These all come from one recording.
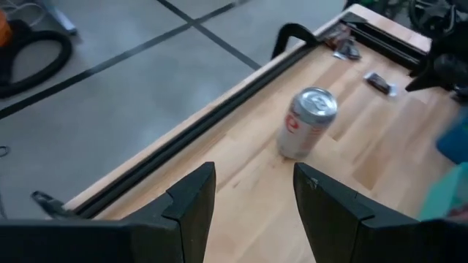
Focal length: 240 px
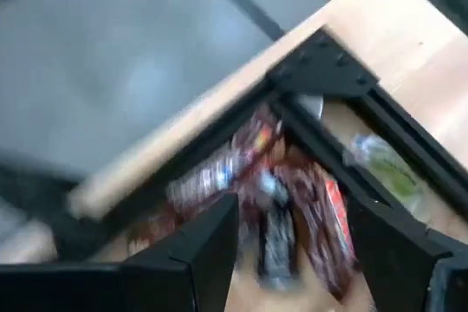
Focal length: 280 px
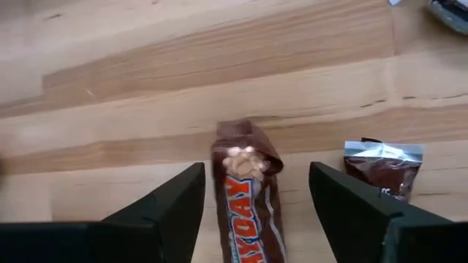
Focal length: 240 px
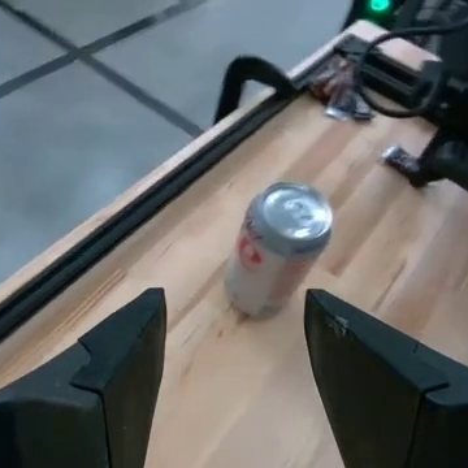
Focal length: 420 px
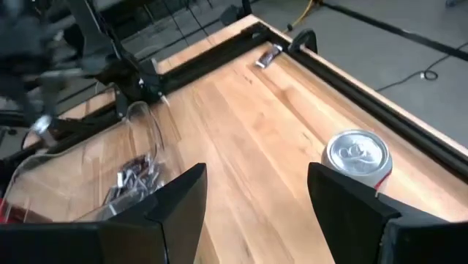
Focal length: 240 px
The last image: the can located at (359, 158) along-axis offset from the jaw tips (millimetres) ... 104
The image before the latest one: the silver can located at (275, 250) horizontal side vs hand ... right
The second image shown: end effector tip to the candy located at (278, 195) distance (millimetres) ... 73
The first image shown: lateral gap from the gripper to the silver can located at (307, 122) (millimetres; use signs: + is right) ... 89
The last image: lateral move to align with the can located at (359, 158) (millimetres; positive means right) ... 103
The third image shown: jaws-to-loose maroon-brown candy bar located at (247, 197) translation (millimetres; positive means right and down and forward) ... (-7, 6, -12)
